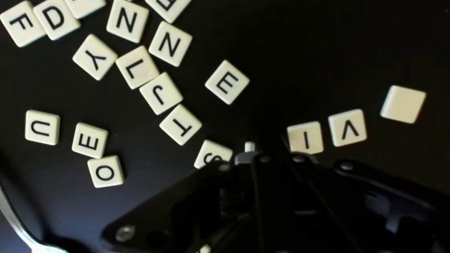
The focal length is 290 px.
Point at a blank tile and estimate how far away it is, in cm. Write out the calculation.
Location: (403, 104)
Endpoints: (385, 100), (421, 108)
Size in the image = sqrt((421 - 385)**2 + (108 - 100)**2) = 37 px
Actual size ~ 2.1 cm
Distance from the camera = focal length * actual size / size in the image = 290 * 2.1 / 37 = 16.5 cm
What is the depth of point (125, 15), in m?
0.16
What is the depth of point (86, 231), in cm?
19.8
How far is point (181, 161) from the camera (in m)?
0.18
